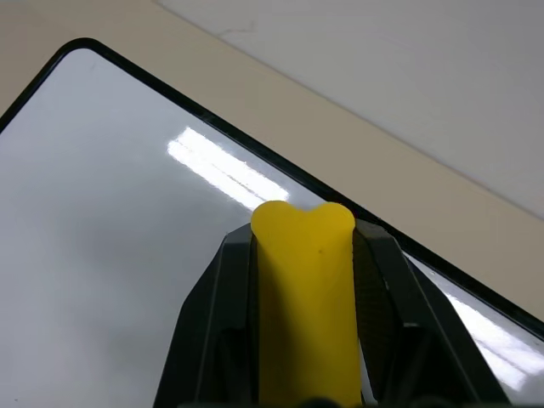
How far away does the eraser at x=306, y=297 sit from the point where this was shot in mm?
Approximately 84 mm
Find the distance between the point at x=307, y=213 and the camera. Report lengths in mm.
Approximately 87 mm
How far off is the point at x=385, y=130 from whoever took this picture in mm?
Approximately 124 mm
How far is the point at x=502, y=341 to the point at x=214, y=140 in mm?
Approximately 108 mm
